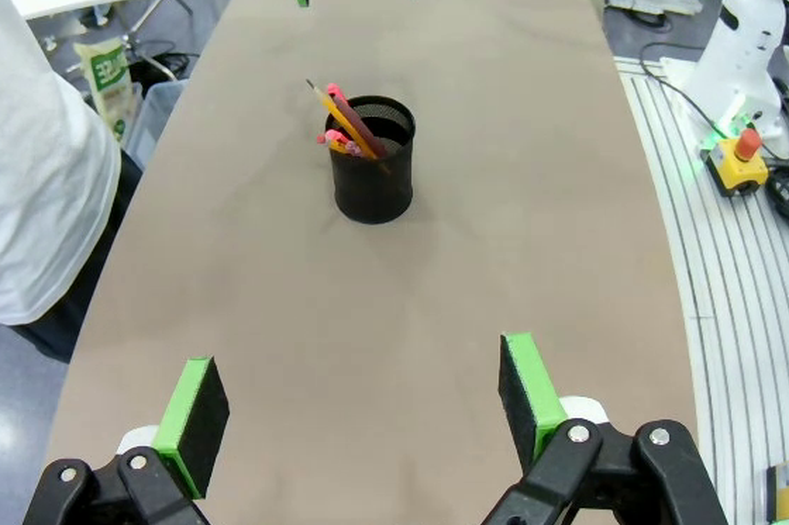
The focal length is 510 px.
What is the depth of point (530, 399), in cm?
10.7
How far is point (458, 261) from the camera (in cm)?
48.8
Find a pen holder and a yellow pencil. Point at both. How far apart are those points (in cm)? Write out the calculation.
Pen holder: at (374, 189), depth ≈ 47.4 cm
Yellow pencil: at (365, 144), depth ≈ 44.4 cm
Gap across the image ≈ 3.9 cm
Depth gap = 47.4 − 44.4 = 3.0 cm
Straight-line distance = √(gap across the image² + depth gap²) = √(3.9² + 3.0²) = 4.9 cm
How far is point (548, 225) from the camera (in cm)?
50.2
